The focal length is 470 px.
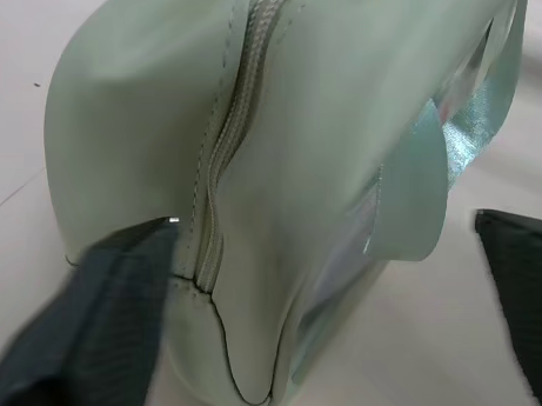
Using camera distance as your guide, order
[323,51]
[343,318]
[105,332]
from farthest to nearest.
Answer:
[343,318] → [323,51] → [105,332]

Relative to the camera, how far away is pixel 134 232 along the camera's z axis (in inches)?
3.47

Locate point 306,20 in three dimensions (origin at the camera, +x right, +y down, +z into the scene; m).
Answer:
(0.007, -0.037, 0.093)

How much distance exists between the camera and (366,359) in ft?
0.69

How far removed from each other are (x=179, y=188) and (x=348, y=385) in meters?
0.14

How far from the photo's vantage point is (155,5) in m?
0.10

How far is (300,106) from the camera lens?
9.2 cm

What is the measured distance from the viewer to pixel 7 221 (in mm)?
245

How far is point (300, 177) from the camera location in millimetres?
92

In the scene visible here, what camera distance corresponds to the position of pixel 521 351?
83 mm

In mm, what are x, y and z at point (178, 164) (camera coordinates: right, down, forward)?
(-21, -9, 107)

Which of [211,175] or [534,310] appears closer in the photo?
[534,310]

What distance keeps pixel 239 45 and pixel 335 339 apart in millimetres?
159

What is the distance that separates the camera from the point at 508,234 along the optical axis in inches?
3.45

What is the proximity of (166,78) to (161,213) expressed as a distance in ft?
0.11

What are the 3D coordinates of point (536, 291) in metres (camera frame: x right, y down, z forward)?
(0.046, 0.015, 0.077)

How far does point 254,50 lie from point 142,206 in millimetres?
46

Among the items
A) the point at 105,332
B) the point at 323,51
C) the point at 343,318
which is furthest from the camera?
the point at 343,318

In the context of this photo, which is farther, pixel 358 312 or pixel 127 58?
pixel 358 312

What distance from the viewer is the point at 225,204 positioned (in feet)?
0.35

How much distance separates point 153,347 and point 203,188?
0.04m

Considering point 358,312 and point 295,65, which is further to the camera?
point 358,312

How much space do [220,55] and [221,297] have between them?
5.8 centimetres
